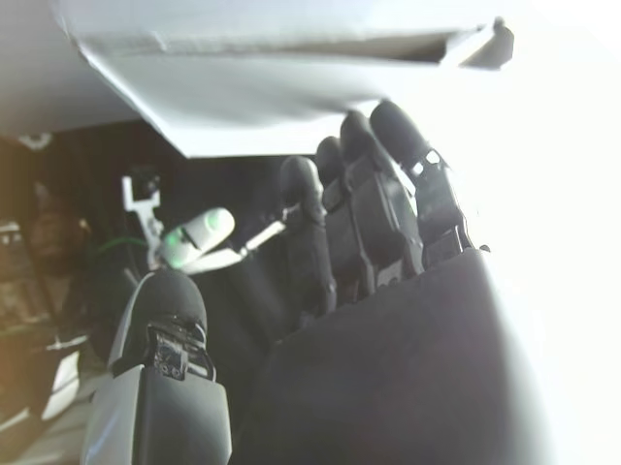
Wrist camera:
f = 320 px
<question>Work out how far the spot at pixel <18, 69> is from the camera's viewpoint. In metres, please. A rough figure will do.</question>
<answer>approximately 0.37 metres</answer>
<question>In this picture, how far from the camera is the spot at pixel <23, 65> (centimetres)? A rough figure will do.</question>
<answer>approximately 37 centimetres</answer>
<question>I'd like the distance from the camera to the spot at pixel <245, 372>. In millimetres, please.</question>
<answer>approximately 920 millimetres</answer>
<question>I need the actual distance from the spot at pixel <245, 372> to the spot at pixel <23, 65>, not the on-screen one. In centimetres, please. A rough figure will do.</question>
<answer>approximately 81 centimetres</answer>
